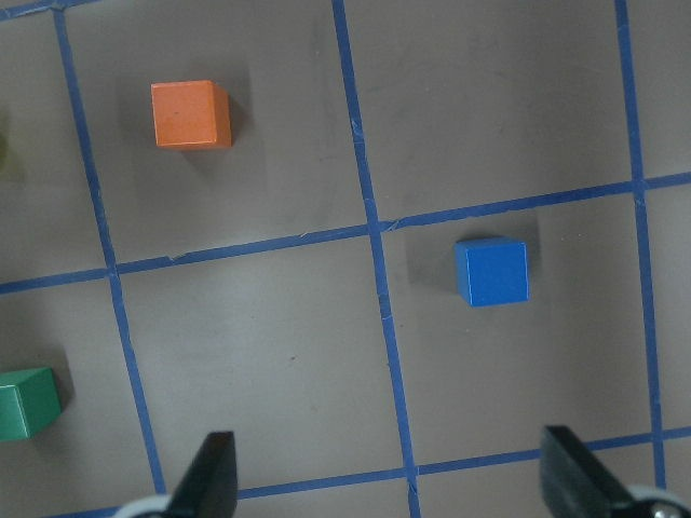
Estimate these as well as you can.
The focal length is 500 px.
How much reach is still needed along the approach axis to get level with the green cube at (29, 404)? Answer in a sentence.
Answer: To be level with the green cube at (29, 404), the gripper must still advance 27.2 cm.
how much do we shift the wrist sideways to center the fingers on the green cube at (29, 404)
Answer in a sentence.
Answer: Lining my fingers up with the green cube at (29, 404) takes a sideways move of 29.5 cm to the left.
